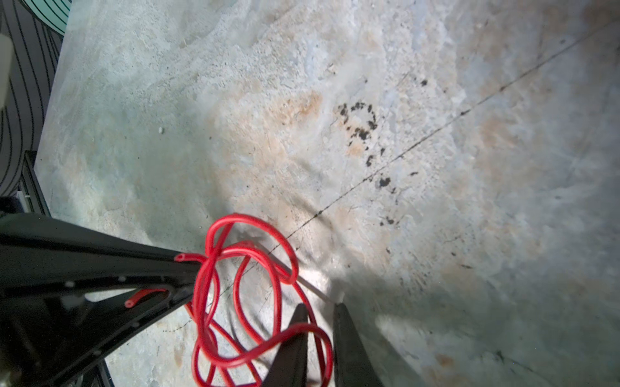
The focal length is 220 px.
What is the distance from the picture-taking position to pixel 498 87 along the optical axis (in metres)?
0.076

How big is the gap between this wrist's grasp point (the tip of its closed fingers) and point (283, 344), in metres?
0.027

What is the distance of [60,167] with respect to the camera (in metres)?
0.293

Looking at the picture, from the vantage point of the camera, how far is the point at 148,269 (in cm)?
9.9

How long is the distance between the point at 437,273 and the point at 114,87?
319 mm

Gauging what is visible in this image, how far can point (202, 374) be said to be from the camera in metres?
0.141

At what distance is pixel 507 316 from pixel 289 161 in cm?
10.5

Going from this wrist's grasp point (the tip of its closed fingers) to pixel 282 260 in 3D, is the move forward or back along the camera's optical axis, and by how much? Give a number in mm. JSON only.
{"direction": "forward", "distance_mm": 22}

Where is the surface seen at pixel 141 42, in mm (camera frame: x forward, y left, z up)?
(202, 166, 129)

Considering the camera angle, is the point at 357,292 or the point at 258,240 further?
the point at 258,240

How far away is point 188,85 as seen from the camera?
6.45 inches

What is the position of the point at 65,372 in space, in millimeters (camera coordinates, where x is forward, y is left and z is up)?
(90, 105, -70)

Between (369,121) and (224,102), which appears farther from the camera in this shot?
(224,102)

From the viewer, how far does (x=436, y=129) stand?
85 millimetres

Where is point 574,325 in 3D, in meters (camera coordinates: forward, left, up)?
(0.065, -0.077, -0.038)

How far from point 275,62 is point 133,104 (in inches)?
6.69

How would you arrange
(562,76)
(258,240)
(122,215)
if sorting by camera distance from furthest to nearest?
1. (122,215)
2. (258,240)
3. (562,76)

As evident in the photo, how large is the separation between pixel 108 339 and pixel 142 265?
33 mm

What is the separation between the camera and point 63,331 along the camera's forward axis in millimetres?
99

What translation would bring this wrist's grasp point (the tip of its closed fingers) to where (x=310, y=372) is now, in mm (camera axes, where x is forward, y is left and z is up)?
(11, 3, -32)

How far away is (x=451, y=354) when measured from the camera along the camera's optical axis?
79 mm

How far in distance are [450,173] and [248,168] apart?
10.3 centimetres

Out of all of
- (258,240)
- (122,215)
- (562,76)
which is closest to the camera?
(562,76)

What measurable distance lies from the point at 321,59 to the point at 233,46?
71 mm

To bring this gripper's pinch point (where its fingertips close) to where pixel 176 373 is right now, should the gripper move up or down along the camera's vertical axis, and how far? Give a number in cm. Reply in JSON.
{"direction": "down", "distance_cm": 7.1}

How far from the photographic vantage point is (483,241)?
3.00 inches

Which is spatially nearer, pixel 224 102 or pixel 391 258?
pixel 391 258
